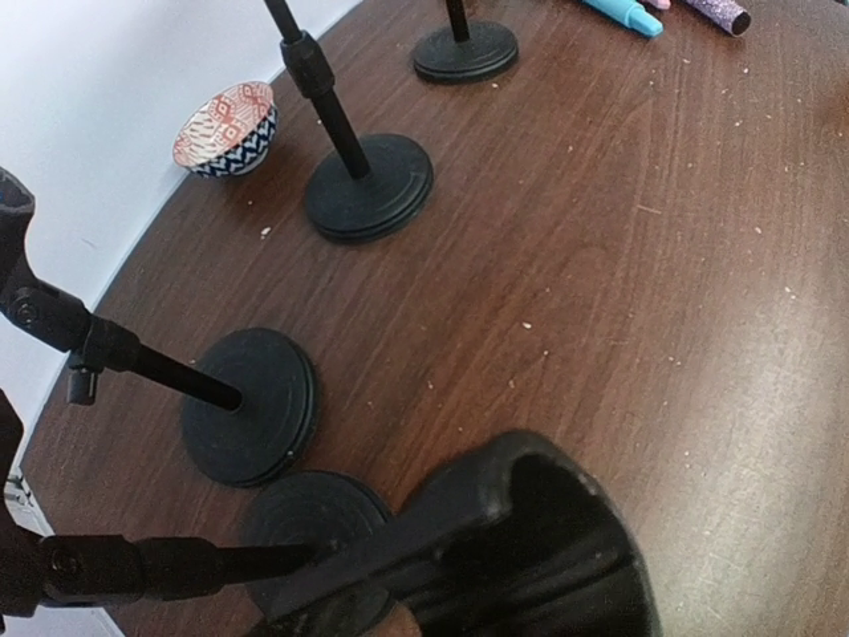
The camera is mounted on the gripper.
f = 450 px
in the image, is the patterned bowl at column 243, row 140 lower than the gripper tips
no
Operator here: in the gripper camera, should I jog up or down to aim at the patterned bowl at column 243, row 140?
up
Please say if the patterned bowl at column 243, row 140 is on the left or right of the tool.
left
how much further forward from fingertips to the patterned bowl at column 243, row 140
31.5 centimeters
